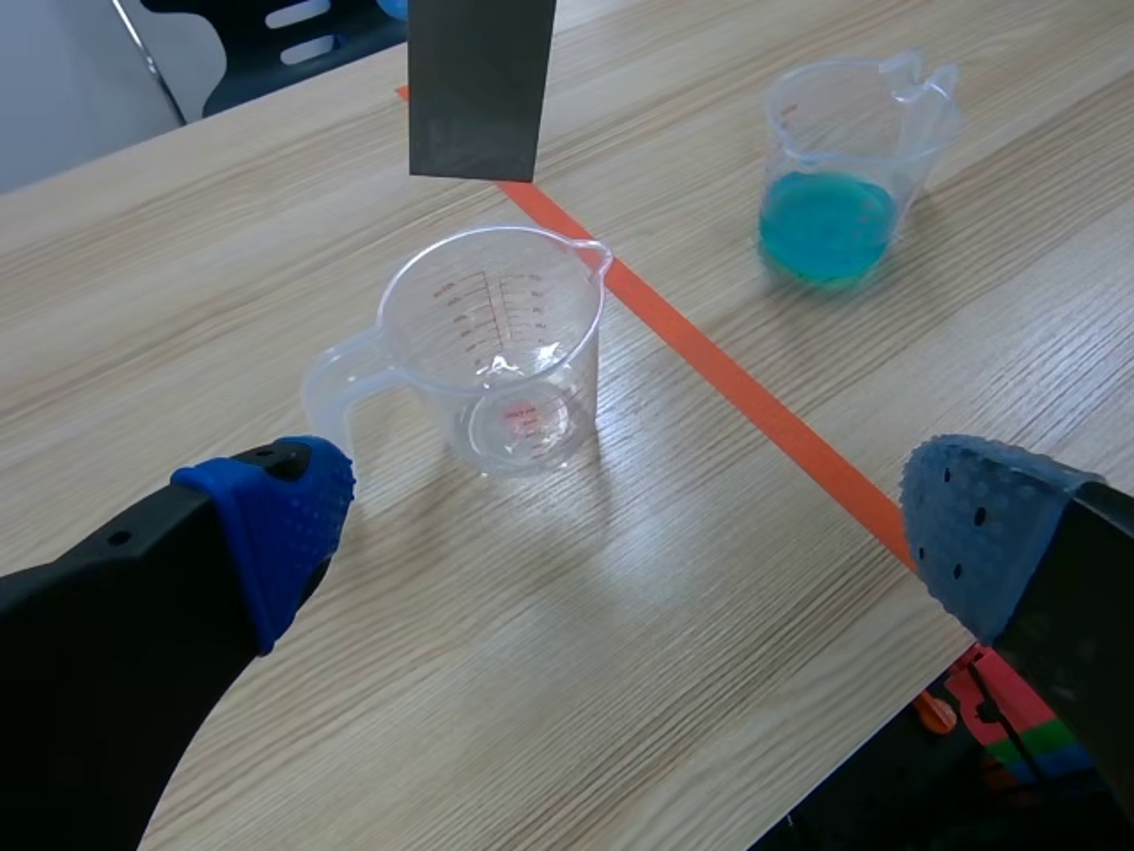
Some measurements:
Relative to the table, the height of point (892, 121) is 5.7cm.
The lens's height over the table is 28.8cm.
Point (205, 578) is 21.3cm above the table.
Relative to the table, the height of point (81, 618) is 22.6cm.
